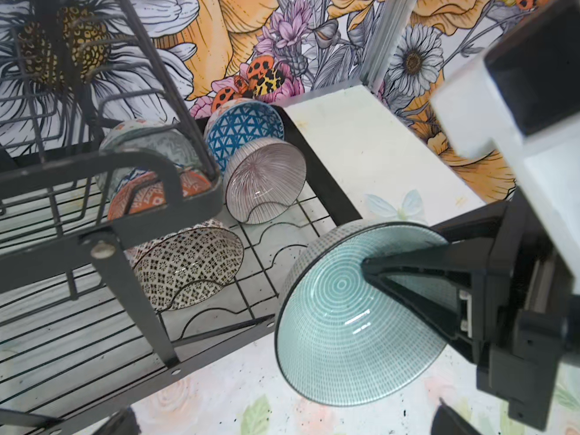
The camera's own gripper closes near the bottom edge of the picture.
Which ways, and how much each, should the gripper shift so its fingertips land on the rack seen at (0, 257)? Answer: 9.7 centimeters left, 4.1 centimeters up and 3.1 centimeters forward to get there.
how far forward must the claw go to be level with the grey-green patterned bowl seen at (354, 346) Answer: That'd be 9.1 centimeters.
Could you tell me how far to the left or right the grey-green patterned bowl seen at (354, 346) is from the fingers? Answer: Best guess: 4.7 centimeters right.
How far does the arm still need to advance before the fingertips are even with the blue lattice bowl seen at (245, 120)? Answer: Roughly 38.0 centimeters ahead of the tips.
can u tell if the blue lattice bowl seen at (245, 120) is left or right of gripper Answer: Going by the photo, left.
Looking at the wrist camera feed, what's the up/down separation between the blue lattice bowl seen at (245, 120) and the gripper's pointing line? Answer: Moving 6.0 centimeters up aligns it.
